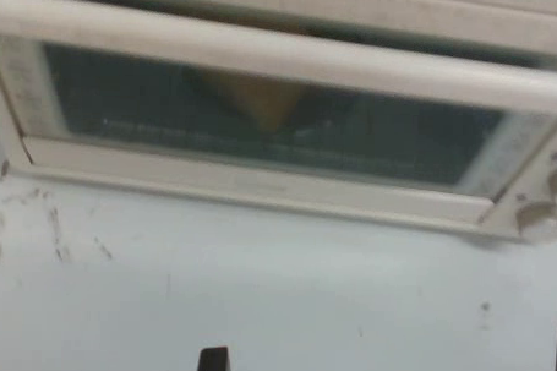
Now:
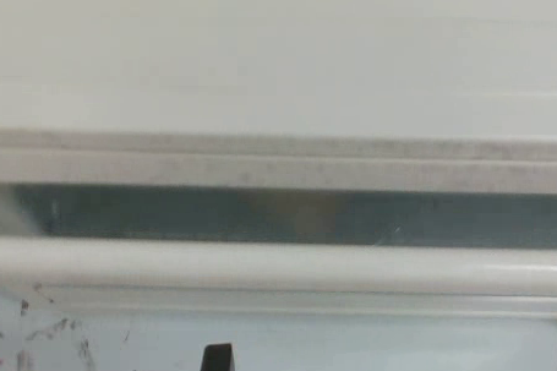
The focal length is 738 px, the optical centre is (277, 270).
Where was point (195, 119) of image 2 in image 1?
out of view
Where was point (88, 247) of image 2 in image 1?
[92, 11]
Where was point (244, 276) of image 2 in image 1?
[210, 49]
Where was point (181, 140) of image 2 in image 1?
out of view
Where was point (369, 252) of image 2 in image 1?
[308, 43]
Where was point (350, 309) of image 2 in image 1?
[291, 199]
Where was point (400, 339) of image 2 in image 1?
[332, 238]
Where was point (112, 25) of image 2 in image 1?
out of view
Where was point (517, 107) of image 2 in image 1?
out of view
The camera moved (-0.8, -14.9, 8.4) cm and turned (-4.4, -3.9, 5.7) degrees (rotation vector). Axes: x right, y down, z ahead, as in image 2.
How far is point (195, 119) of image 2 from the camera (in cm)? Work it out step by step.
Same point in image 1: out of view, so can't triangulate
Estimated depth ≈ 30.4 cm
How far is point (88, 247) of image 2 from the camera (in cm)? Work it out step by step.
Same point in image 1: (92, 11)
Lens distortion: small
Without the rotation = (92, 11) rotated by (4.4, 3.9, -5.7) degrees = (112, -32)
Shift in y = -32 - 247 = -279 px
Pixels from centre = -32 - 270 = -302 px
Depth = (focal length × move down - pixels from centre × move ahead) / shift = (738 × (-14.9) - (-302) × 8.4) / (-279) = (-10996.2 - (-2536.8)) / (-279) = -8459.4 / (-279) = 30.3 cm
